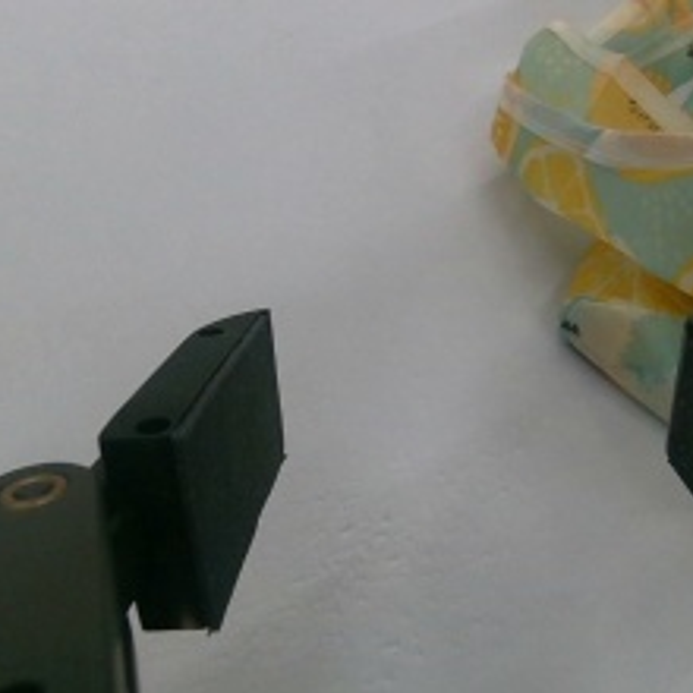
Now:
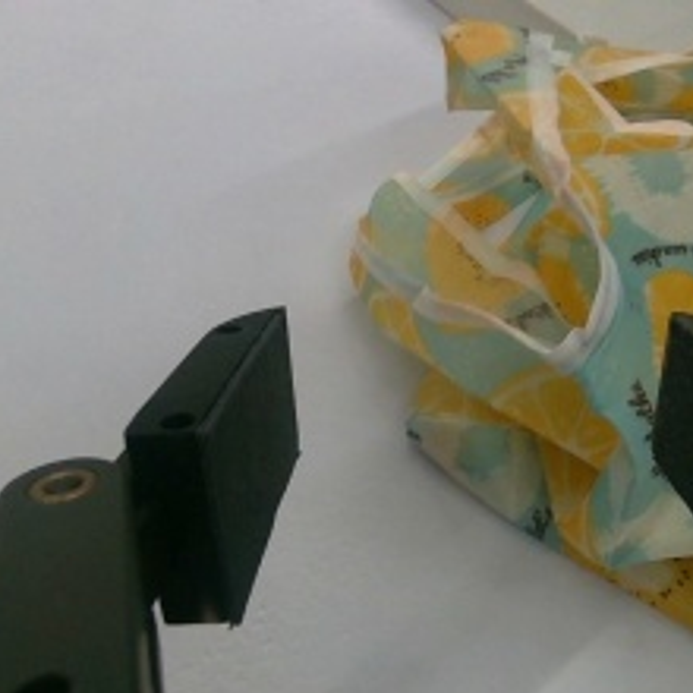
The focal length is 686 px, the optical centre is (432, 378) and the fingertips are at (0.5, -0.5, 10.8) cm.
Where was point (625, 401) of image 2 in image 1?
out of view
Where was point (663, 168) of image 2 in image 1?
out of view
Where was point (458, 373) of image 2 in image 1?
[638, 243]
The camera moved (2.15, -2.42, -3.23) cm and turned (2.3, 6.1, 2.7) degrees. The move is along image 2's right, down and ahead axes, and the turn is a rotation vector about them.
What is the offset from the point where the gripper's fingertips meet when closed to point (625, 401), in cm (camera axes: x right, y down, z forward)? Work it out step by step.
In image 1: out of view, so can't triangulate
Depth by eye ≈ 14.1 cm
Right of the camera = (x − centre x) × depth / focal length = (625 − 432) × 14.1 / 686 = 4.0 cm
Down from the camera = (y − centre y) × depth / focal length = (401 − 378) × 14.1 / 686 = 0.5 cm
From the fingertips = (right, down, depth) − fingertips = (4.0, 0.5, 14.1) − (0.5, -0.5, 10.8) = (3.5, 1.0, 3.3) cm
Between the fingers? no
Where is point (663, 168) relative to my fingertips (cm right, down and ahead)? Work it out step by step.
In image 1: out of view, so can't triangulate
Depth by eye ≈ 18.7 cm
Right of the camera = (x − centre x) × depth / focal length = (663 − 432) × 18.7 / 686 = 6.3 cm
Down from the camera = (y − centre y) × depth / focal length = (168 − 378) × 18.7 / 686 = -5.7 cm
From the fingertips = (right, down, depth) − fingertips = (6.3, -5.7, 18.7) − (0.5, -0.5, 10.8) = (5.8, -5.2, 7.9) cm
Between the fingers? no
